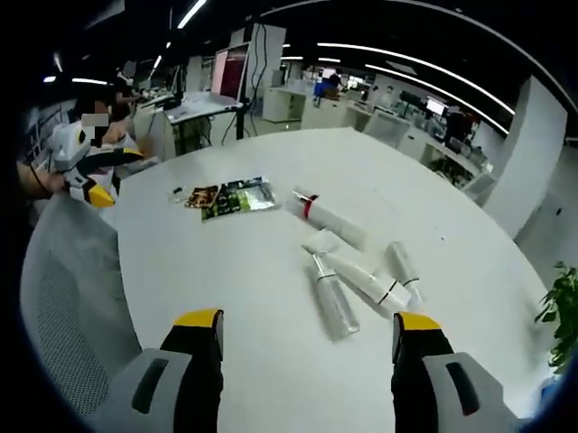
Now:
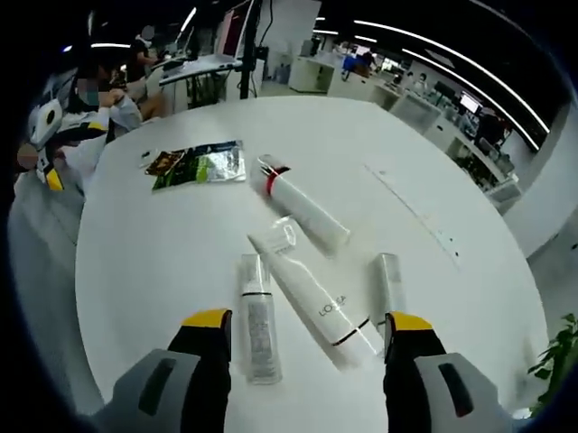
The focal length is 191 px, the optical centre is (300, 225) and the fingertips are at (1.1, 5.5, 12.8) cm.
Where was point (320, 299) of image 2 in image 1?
[362, 276]
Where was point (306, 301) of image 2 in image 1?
[355, 279]
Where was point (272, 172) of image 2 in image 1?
[307, 200]
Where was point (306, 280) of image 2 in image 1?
[351, 266]
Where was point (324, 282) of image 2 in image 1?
[362, 266]
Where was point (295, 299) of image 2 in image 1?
[347, 279]
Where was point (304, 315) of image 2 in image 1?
[356, 287]
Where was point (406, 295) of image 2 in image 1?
[415, 266]
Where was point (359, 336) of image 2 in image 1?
[391, 296]
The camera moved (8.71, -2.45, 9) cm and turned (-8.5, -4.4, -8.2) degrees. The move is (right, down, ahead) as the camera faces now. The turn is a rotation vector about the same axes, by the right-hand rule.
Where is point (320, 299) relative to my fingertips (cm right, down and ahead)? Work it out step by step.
In image 1: (362, 276)
Lens distortion: too large to triangulate
Depth by eye ~ 16.9 cm
Right of the camera ~ 1.9 cm
Down from the camera ~ 7.0 cm
From the fingertips = (right, down, depth) - fingertips = (1.9, 7.0, 16.9) - (1.1, 5.5, 12.8) = (0.8, 1.5, 4.1) cm
Between the fingers? no
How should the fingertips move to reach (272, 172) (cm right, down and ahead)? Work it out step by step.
In image 1: (307, 200)
Lens distortion: small
Without the rotation = (307, 200) rotated by (8.5, 4.4, 8.2) degrees = (328, 173)
Parallax in x = 328 - 272 = 56 px
Pixels from centre = 328 - 300 = 28 px
Depth = (focal length * move right - pixels from centre * move ahead) / parallax = (191 * 8.71 - 28 * 9) / 56 = (1663.61 - 252) / 56 = 1411.61 / 56 = 25.2 cm
Right of the camera ~ -3.8 cm
Down from the camera ~ -7.2 cm
From the fingertips = (right, down, depth) - fingertips = (-3.8, -7.2, 25.2) - (1.1, 5.5, 12.8) = (-4.9, -12.7, 12.4) cm
Between the fingers? no
